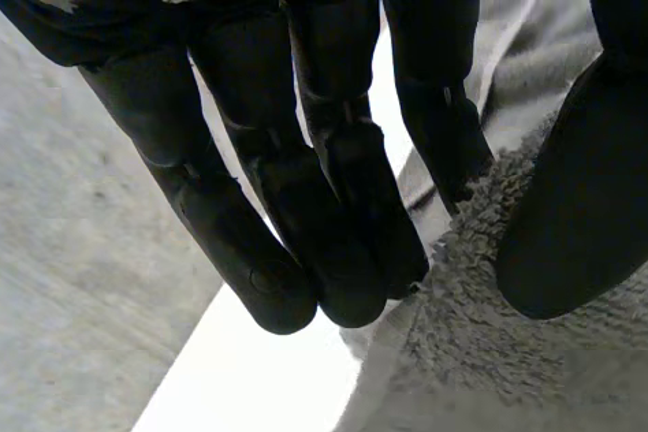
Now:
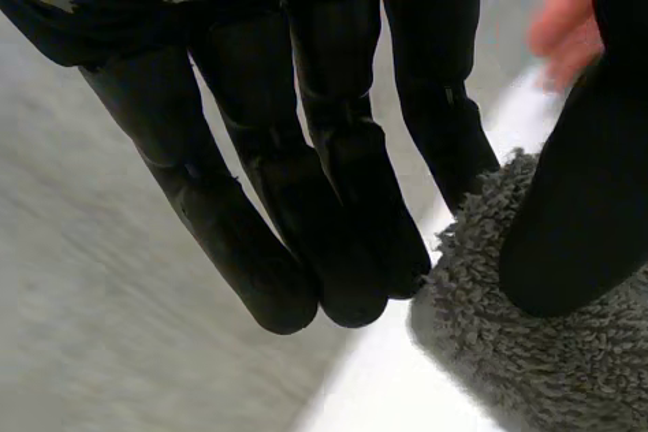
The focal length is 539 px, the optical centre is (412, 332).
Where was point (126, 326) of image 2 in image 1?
out of view
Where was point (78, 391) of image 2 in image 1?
out of view
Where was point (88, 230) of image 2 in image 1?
out of view
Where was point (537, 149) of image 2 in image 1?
hidden
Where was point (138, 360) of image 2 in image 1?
out of view
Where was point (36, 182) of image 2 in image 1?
out of view
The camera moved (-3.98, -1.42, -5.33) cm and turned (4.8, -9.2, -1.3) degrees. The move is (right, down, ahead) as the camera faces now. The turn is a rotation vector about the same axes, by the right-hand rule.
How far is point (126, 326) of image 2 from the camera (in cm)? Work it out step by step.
In image 1: out of view, so can't triangulate
Depth by eye ≈ 54.3 cm
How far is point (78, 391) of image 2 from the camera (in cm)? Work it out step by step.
In image 1: out of view, so can't triangulate
Depth by eye ≈ 51.5 cm
